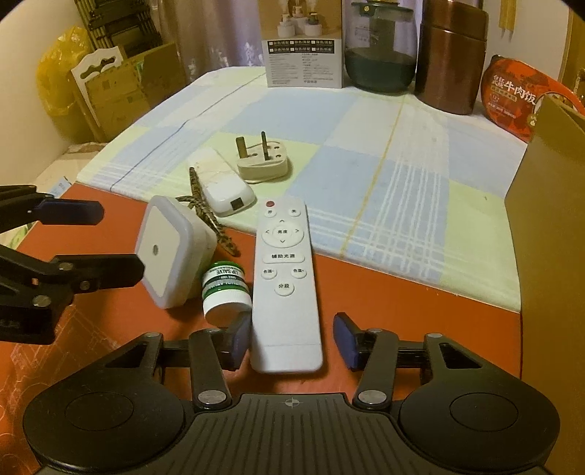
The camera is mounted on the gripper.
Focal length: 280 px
Camera depth of the box at pixel (x=301, y=32) relative to the long white remote control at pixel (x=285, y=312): farther.
In this shot, the vertical image direction of the long white remote control with respect to the box at pixel (x=301, y=32) is down.
